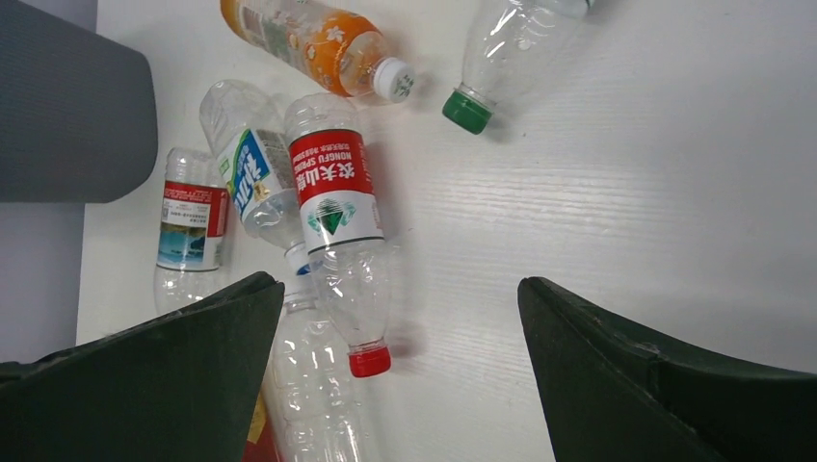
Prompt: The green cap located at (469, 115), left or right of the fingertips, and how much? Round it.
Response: Roughly 4cm to the right.

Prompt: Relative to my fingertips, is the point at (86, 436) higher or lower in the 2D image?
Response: In the 2D image, the point at (86, 436) appears lower than the fingertips.

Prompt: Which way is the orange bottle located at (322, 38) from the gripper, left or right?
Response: Left, as far as I can tell.

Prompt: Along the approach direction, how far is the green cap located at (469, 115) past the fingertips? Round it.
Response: The green cap located at (469, 115) is 15cm ahead.

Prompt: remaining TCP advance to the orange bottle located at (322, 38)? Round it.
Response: 23cm ahead.

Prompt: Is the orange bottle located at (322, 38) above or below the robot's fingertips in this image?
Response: The orange bottle located at (322, 38) appears above the robot's fingertips in the image.

